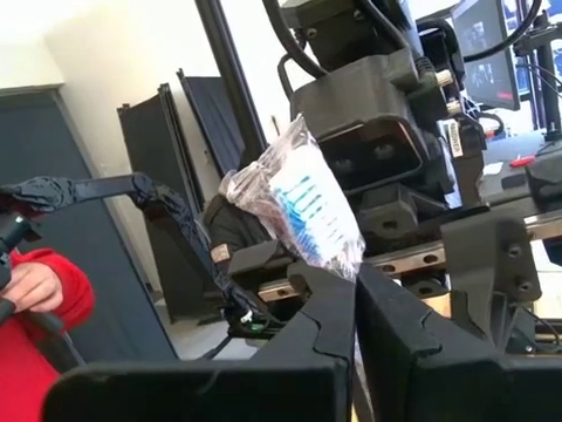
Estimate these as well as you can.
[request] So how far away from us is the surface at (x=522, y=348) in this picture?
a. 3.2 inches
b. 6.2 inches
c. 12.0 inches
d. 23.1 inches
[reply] d
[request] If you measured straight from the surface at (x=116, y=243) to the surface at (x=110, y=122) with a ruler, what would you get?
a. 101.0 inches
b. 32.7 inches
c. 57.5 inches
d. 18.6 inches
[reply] c
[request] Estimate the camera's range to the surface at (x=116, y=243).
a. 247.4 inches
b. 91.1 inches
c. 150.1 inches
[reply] b
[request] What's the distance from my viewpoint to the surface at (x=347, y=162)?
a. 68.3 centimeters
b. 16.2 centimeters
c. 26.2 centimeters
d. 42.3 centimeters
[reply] b
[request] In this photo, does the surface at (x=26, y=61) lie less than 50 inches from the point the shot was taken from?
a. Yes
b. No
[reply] b
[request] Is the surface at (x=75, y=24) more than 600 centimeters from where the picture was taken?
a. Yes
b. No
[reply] b
